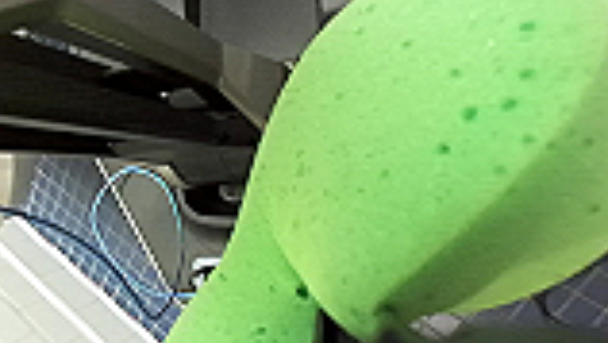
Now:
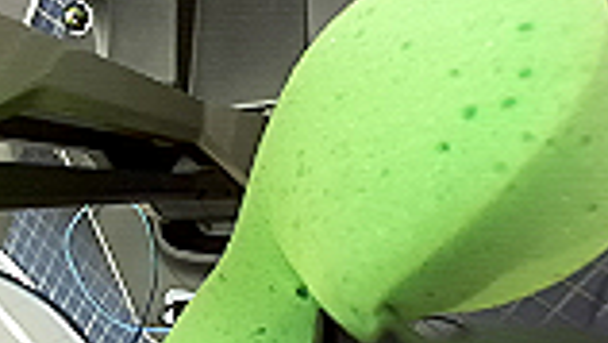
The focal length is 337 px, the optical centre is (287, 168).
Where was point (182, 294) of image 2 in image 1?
[209, 260]
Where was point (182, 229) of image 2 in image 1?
[205, 195]
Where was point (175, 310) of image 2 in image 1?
[204, 275]
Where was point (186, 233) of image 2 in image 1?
[209, 198]
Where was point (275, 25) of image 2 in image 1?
out of view
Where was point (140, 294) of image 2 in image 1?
[168, 262]
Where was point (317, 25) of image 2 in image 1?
out of view
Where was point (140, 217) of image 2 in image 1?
[162, 187]
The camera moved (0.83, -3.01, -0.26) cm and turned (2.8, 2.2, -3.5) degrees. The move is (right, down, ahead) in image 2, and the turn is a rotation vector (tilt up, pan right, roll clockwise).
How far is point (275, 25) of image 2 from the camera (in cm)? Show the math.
Same point in image 1: out of view, so can't triangulate
Depth ≈ 46.0 cm
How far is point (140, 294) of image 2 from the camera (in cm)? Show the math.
Same point in image 1: (168, 262)
Lens distortion: small
With the camera's turn undone = (168, 262) rotated by (-2.8, -2.2, 3.5) degrees = (145, 273)
Shift in y = 273 − 294 = -21 px
Pixels from centre = 273 − 168 = 105 px
Depth = (focal length × move down − pixels from centre × move ahead) / shift = (337 × (-3.01) − 105 × (-0.26)) / (-21) = (-1014.37 − (-27.3)) / (-21) = -987.07 / (-21) = 47.0 cm
